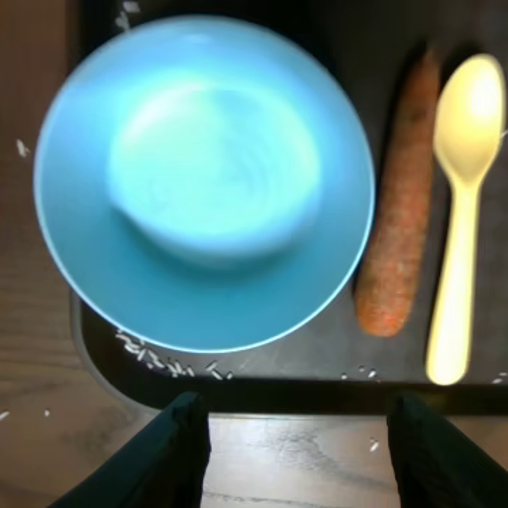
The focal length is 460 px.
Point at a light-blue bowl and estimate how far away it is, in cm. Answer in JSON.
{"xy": [206, 184], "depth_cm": 20.6}
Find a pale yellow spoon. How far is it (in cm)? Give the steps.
Location: (460, 212)
Edge pixels: (448, 383), (475, 56)
Apparent size = √((475 - 448)² + (383 - 56)²) = 328 px
Physical size ≈ 15.8 cm
Distance = focal length · physical size / apparent size = 460 · 15.8 / 328 = 22.2 cm
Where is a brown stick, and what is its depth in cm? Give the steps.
Location: (397, 198)
Edge pixels: (376, 334), (436, 56)
Apparent size = √((436 - 376)² + (334 - 56)²) = 284 px
Physical size ≈ 12.5 cm
Distance = focal length · physical size / apparent size = 460 · 12.5 / 284 = 20.2 cm
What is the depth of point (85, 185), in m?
0.178
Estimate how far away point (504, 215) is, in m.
0.227
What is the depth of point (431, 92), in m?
0.195
